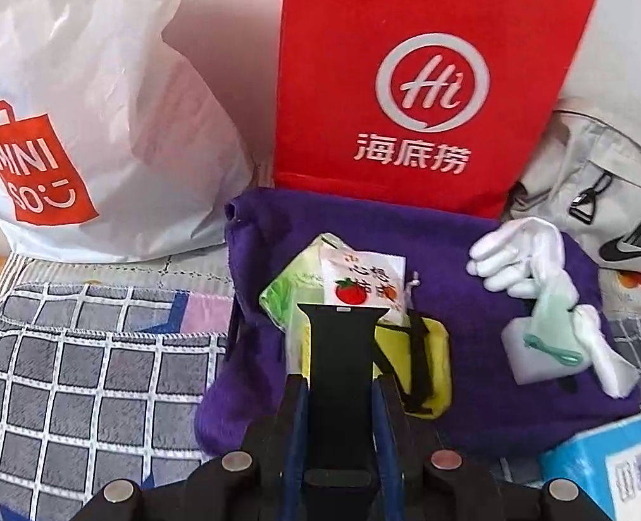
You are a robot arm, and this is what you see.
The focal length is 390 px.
Please give distance of pixel (x=49, y=475) from pixel (x=40, y=423). (in m) -> 0.040 m
What's the as-the-crow-flies distance from pixel (x=426, y=483) to pixel (x=238, y=211)? (in m) -> 0.255 m
Looking at this photo, what's the depth of pixel (x=49, y=475)? (in m) -> 0.190 m
How do pixel (x=40, y=423) and pixel (x=426, y=483) compare, which is closer to the camera? -> pixel (x=426, y=483)
In this picture, how far from the camera is pixel (x=535, y=9)? (in m) -> 0.204 m
Is pixel (x=205, y=71) at less than 0.8 m from the camera? -> yep
What distance separates pixel (x=205, y=71) from pixel (x=535, y=9)? (in m) -> 0.303 m
